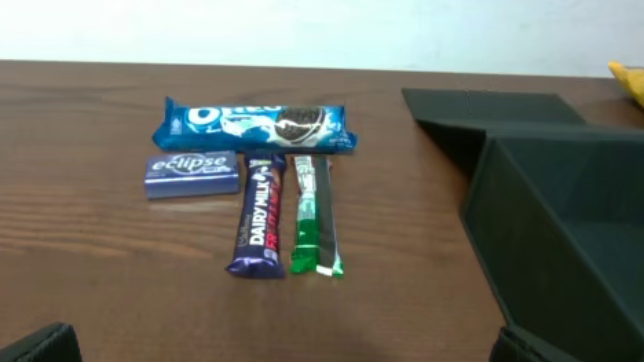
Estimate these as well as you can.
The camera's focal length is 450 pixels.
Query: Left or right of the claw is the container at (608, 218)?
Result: Right.
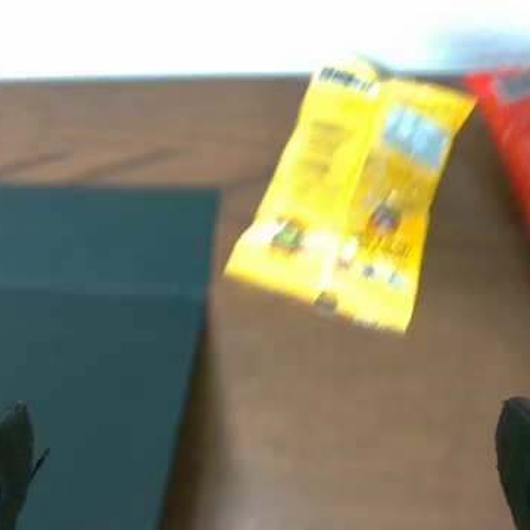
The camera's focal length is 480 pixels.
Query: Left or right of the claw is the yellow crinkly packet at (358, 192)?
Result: Right.
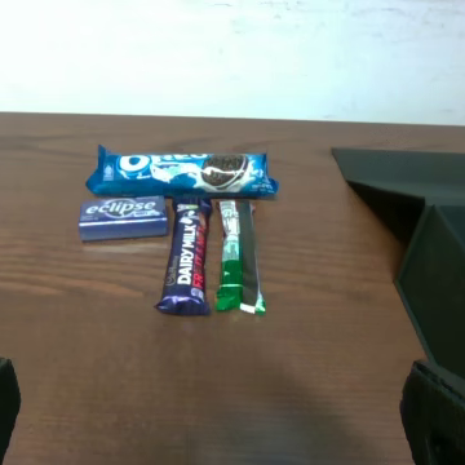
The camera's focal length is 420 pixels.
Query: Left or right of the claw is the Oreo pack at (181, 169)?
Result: Left.
